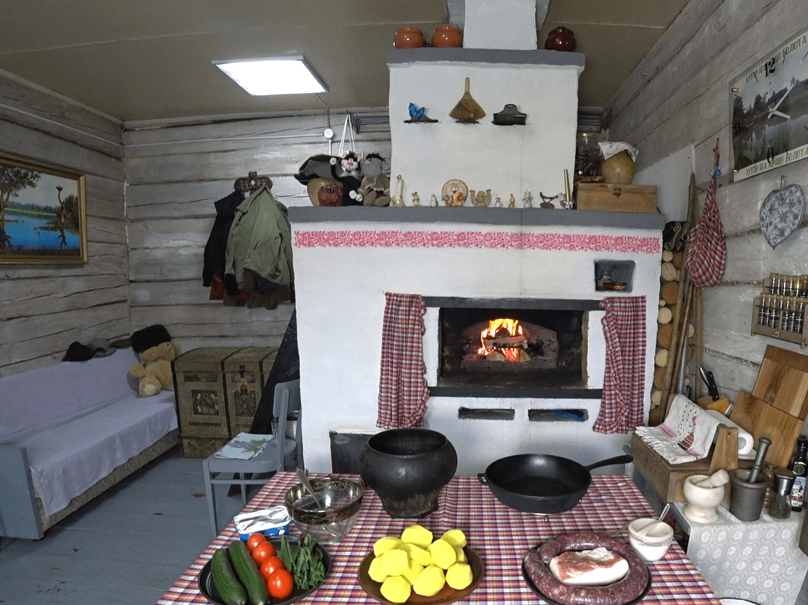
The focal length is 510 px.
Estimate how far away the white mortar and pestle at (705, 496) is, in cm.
180.2
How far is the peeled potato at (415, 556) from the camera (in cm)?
133.4
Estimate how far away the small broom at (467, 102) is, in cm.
284.2
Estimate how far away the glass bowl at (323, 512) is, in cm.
160.6
